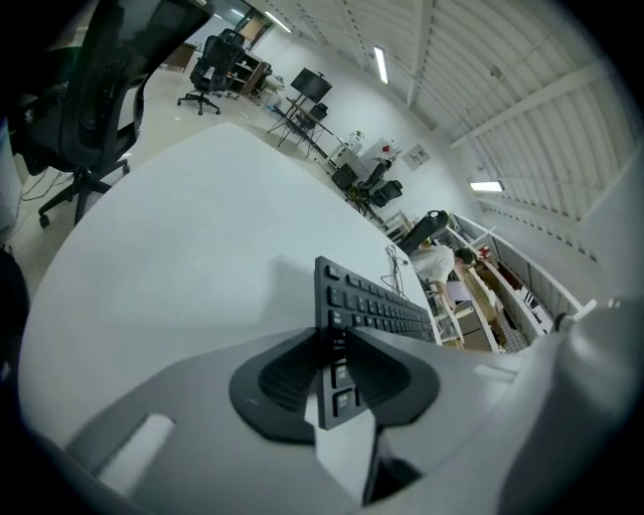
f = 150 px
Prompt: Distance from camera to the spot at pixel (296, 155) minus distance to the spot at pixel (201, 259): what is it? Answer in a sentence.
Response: Taking the spot at pixel (201, 259) as the reference, the spot at pixel (296, 155) is farther away by 236.5 centimeters.

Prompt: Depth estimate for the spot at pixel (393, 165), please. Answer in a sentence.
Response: In camera coordinates, the spot at pixel (393, 165) has a depth of 323.7 centimeters.

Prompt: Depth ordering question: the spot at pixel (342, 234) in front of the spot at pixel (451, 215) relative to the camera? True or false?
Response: True.

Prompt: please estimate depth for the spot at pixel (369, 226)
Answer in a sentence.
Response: The spot at pixel (369, 226) appears at a camera distance of 45.5 centimeters.

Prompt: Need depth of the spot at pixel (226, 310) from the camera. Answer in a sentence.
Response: From where the picture was taken, the spot at pixel (226, 310) is about 10.7 centimeters away.

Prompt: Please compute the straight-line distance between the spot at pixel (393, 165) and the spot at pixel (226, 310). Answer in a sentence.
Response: The spot at pixel (226, 310) lies at a distance from the spot at pixel (393, 165) of about 423.4 centimeters.

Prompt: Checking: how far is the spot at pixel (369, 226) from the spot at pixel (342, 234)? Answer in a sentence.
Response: As the crow flies, the spot at pixel (369, 226) to the spot at pixel (342, 234) is 19.0 centimeters.

